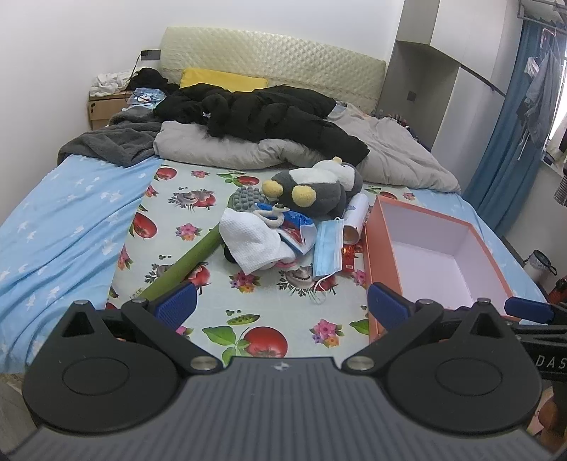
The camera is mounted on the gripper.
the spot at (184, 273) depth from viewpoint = 0.454 meters
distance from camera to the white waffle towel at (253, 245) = 0.476 meters
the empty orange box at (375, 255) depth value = 0.532 meters
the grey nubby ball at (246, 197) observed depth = 0.638 meters
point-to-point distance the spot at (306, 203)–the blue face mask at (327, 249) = 0.117 meters
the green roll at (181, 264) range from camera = 0.456 meters
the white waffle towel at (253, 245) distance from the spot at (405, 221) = 0.407 meters
